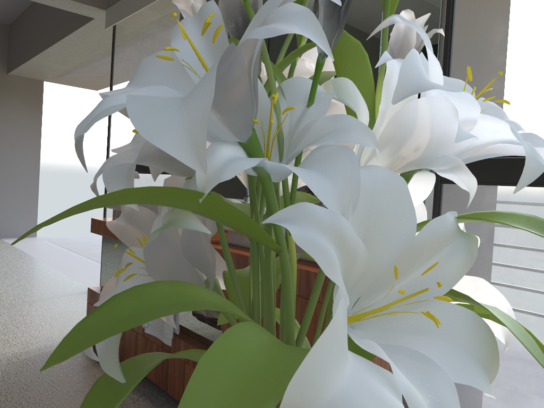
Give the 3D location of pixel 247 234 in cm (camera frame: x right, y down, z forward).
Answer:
(-2, 3, 38)

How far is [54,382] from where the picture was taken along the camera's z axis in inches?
84.1

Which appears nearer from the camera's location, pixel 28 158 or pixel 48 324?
pixel 48 324

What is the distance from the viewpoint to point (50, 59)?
5631 millimetres

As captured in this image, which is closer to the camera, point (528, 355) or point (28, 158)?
point (528, 355)

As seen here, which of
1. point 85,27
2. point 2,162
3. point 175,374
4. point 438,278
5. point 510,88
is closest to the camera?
point 438,278

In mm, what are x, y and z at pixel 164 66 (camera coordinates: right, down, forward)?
(-90, -111, 394)

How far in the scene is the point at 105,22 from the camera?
152 inches

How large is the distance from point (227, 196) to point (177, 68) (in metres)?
2.11

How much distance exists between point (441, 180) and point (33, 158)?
22.1ft

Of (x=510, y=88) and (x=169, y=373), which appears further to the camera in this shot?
(x=510, y=88)

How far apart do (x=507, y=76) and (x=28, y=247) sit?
18.6ft

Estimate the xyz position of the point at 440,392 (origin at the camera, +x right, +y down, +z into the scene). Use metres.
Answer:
(0.10, 0.12, 0.29)

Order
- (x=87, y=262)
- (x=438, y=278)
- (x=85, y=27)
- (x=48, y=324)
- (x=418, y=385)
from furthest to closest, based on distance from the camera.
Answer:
(x=87, y=262) → (x=85, y=27) → (x=48, y=324) → (x=438, y=278) → (x=418, y=385)

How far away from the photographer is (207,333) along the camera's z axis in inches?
72.7

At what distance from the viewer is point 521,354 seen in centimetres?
577

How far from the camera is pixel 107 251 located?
8.62 feet

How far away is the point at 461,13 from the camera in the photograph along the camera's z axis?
5599 mm

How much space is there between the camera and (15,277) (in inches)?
167

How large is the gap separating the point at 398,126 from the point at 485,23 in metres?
6.08

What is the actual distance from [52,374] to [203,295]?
224cm

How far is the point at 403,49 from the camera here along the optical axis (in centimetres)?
51

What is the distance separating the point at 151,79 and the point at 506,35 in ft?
21.0
